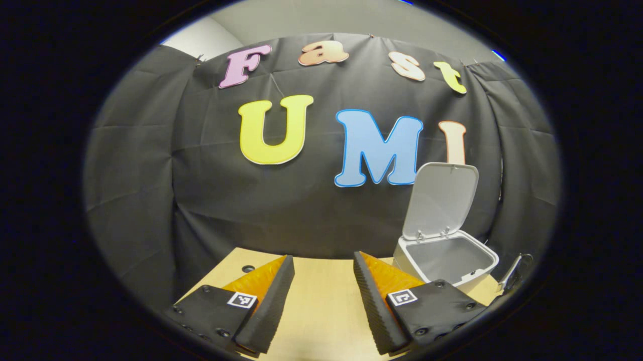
> delta depth pixel (279,117) vs pixel (400,280)?
It's 49.3 centimetres deeper.
> If I'm looking through this camera, how far away is pixel (357,134)?
55.7 centimetres or so.
> Tell me the distance between the camera and pixel (425,88).
The camera is 51.4 centimetres from pixel (425,88).
> Distance between pixel (224,127) and pixel (400,280) please
Roughly 78.4 centimetres.
> From where this photo was taken, how far away is pixel (293,159)?
The camera is 58.5 centimetres from pixel (293,159).
> how far is it pixel (293,159) to pixel (410,113)
I'd say 53.2 centimetres.
